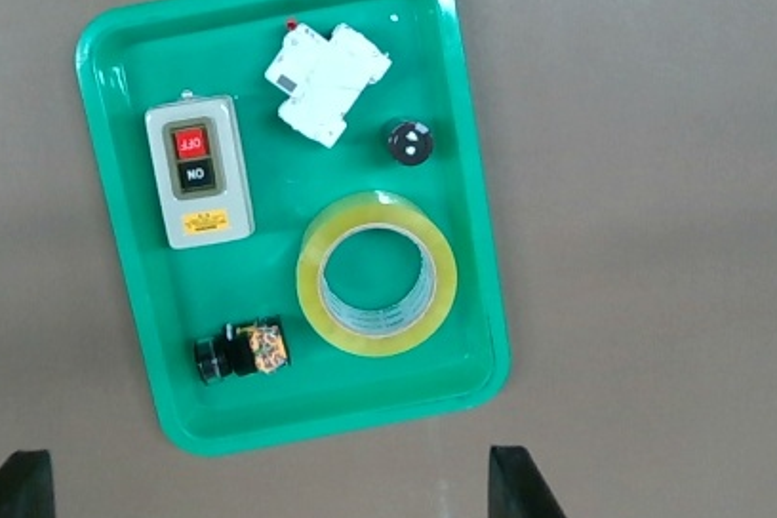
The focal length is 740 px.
How much should the hand move in the plane perpendicular to the gripper's axis to point right at the green tray at (210, 42)? Use a full sentence. Answer: Getting the TCP in line with the green tray at (210, 42) takes 6.9 cm left and 13.0 cm up.
does the tool need to go right to center on the tape at (397, 328)
(yes/no) Answer: yes
How far is the green tray at (210, 42) beyond where the jaws currently end, along the gripper axis? Use a full sentence. Answer: Only counting the approach direction, the green tray at (210, 42) is forward of the fingertip plane by 37.6 cm.
How much reach is still needed along the approach axis to get level with the tape at (397, 328)? Use a full sentence. Answer: Only counting the approach direction, the tape at (397, 328) is forward of the fingertip plane by 35.3 cm.
